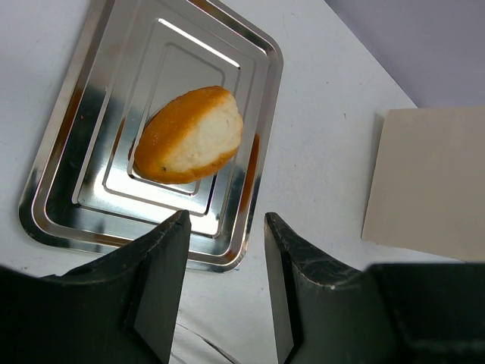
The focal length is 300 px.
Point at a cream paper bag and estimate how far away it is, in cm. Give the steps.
Location: (431, 182)
Opposite edges: (423, 108), (423, 251)
Apparent size = 251 - 108 = 143 px
Real size ~ 25.7 cm
Distance from the camera = focal length * real size / apparent size = 300 * 25.7 / 143 = 53.9 cm
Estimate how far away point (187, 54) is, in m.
0.384
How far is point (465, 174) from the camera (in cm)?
46.5
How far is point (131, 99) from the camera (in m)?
0.343
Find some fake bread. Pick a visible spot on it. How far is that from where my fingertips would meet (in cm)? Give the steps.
Where the fingertips would meet: pixel (226, 218), depth ~ 14.9 cm
Fake bread: pixel (189, 136), depth ~ 31.3 cm
Forward = object depth - fingertip depth = 31.3 - 14.9 = 16.4 cm
Right of the fingertips ~ -4.4 cm
Down from the fingertips ~ -6.8 cm
Straight-line distance = sqrt(forward**2 + right**2 + down**2) = sqrt(16.4**2 + (-4.4)**2 + (-6.8)**2) = 18.3 cm
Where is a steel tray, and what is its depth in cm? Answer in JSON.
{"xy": [46, 220], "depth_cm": 28.6}
